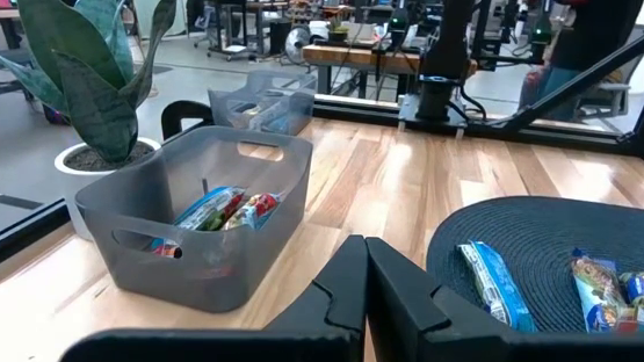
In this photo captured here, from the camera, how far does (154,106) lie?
351.7 centimetres

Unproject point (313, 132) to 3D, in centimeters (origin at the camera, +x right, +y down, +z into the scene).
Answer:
(-1.4, -8.8, 69.4)

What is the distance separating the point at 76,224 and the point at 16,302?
9.6cm

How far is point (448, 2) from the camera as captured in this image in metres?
0.571

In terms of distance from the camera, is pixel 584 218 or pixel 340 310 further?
pixel 584 218

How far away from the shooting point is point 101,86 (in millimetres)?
308

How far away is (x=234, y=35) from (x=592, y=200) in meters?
5.084

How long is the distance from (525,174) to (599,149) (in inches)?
8.70

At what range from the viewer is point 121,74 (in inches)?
12.89

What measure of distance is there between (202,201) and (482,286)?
280 mm

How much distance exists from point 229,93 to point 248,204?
0.294 metres

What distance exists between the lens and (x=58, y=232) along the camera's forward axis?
0.388 meters

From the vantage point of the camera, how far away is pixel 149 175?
370 millimetres

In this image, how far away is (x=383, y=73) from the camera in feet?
5.743

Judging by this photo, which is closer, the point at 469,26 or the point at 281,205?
the point at 281,205

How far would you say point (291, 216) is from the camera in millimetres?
384

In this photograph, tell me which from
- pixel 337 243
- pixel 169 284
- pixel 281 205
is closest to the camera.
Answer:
pixel 169 284

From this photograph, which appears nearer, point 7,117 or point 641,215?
point 641,215

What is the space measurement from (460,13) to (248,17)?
4.910 m

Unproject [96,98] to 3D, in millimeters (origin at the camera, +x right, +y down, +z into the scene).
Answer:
(-185, -68, 316)

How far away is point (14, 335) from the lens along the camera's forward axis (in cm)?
27.4

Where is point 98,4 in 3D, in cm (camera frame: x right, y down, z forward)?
(-20.3, -16.1, 35.1)

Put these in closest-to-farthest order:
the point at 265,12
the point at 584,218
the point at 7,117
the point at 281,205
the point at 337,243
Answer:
the point at 281,205 → the point at 337,243 → the point at 584,218 → the point at 7,117 → the point at 265,12
